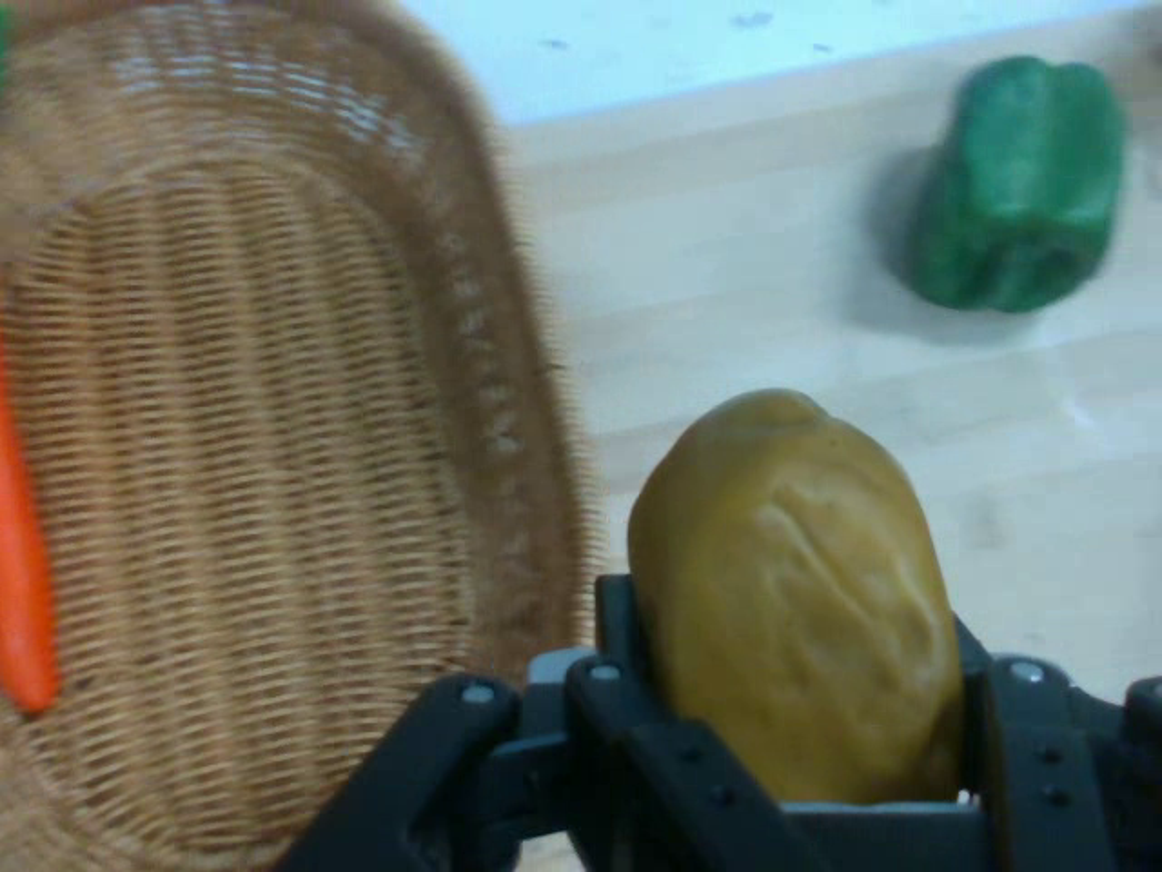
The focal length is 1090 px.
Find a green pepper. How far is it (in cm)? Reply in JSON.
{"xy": [1017, 182], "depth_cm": 37.7}
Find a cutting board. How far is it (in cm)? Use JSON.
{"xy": [727, 273], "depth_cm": 42.8}
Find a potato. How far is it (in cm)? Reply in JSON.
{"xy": [799, 584], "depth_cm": 13.9}
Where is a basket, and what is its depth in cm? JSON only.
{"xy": [273, 455], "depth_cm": 39.4}
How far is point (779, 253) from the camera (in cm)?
43.0
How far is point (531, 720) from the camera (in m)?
0.136
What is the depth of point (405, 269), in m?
0.408
